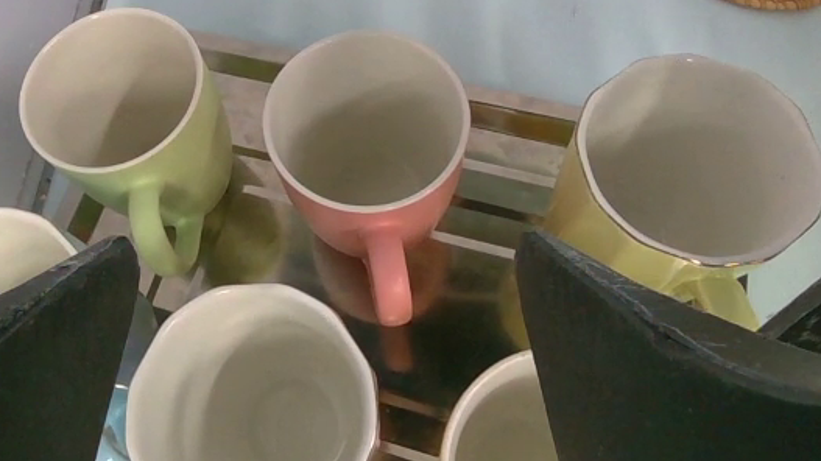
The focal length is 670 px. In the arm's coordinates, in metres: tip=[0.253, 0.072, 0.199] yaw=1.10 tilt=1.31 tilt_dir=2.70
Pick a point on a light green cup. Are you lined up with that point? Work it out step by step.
Light green cup: at (120, 111)
Spot straight below the gripper: (354, 324)
Gap right in the picture: about -0.122 m
Gap up in the picture: about 0.124 m
Picture right, in the arm's axes = (cos(yaw), sin(yaw)) = (cos(1.10), sin(1.10)) = (0.454, 0.891)
Picture up, in the arm's axes = (-sin(yaw), cos(yaw)) = (-0.891, 0.454)
Move = gap right * picture right + gap up * picture up = -0.122 * (0.454, 0.891) + 0.124 * (-0.891, 0.454) = (-0.166, -0.052) m
New position = tip + move = (0.253, 0.072) + (-0.166, -0.052) = (0.087, 0.020) m
Length of the move = sqrt((-0.166)^2 + (-0.052)^2) = 0.174 m
Lined up (within 0.02 m)? 0.174 >= 0.02, so no
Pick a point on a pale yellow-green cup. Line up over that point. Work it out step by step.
Pale yellow-green cup: at (690, 187)
Spot straight below the gripper: (354, 324)
Gap right in the picture: about 0.136 m
Gap up in the picture: about 0.061 m
Picture right, in the arm's axes = (cos(yaw), sin(yaw)) = (cos(1.10), sin(1.10)) = (0.454, 0.891)
Picture up, in the arm's axes = (-sin(yaw), cos(yaw)) = (-0.891, 0.454)
Move = gap right * picture right + gap up * picture up = 0.136 * (0.454, 0.891) + 0.061 * (-0.891, 0.454) = (0.007, 0.149) m
New position = tip + move = (0.253, 0.072) + (0.007, 0.149) = (0.260, 0.221) m
Length of the move = sqrt(0.007^2 + 0.149^2) = 0.149 m
Already lined up (within 0.02 m)? 0.149 >= 0.02, so no
